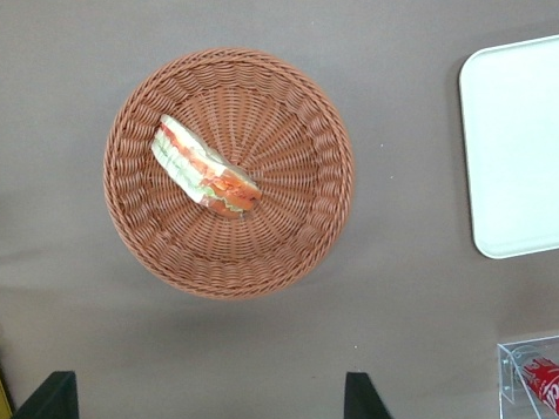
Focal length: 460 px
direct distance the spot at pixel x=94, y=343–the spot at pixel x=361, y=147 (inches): 18
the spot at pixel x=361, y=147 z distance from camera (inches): 23
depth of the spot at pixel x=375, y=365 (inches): 25
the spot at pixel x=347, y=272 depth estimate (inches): 24
